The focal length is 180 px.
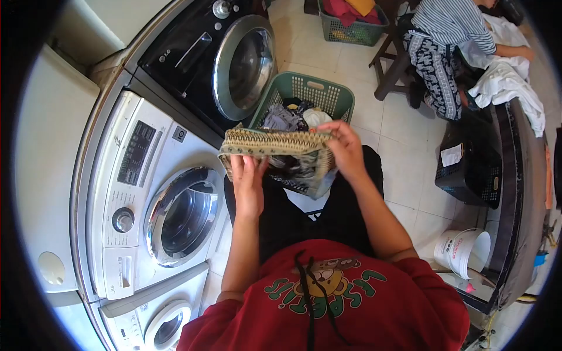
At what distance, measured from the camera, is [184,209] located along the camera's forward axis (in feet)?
2.126

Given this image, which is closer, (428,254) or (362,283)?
(362,283)

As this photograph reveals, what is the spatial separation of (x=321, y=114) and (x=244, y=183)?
77.7 cm

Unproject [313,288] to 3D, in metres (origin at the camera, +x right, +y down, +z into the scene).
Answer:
(0.029, 0.163, 0.203)

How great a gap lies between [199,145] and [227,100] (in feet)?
0.656

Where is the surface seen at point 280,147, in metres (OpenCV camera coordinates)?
(-0.019, -0.033, 0.288)

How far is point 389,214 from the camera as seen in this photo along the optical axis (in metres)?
0.315

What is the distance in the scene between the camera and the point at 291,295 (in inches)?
7.63

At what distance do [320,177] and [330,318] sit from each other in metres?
0.264

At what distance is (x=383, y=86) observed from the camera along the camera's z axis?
39.19 inches

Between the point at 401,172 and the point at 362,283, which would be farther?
the point at 401,172

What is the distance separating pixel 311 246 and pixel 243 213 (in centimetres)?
16.8

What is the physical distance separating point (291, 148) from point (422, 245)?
1237 mm

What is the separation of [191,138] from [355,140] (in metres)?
0.479

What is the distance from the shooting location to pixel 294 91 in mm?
965

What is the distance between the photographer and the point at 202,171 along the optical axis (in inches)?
25.36

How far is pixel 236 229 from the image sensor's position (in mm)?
295

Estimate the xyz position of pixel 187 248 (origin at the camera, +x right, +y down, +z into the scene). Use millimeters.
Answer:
(-420, 324, 584)

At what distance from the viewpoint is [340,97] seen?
2.835 ft

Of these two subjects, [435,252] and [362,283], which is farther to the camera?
[435,252]

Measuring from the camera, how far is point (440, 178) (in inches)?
36.14
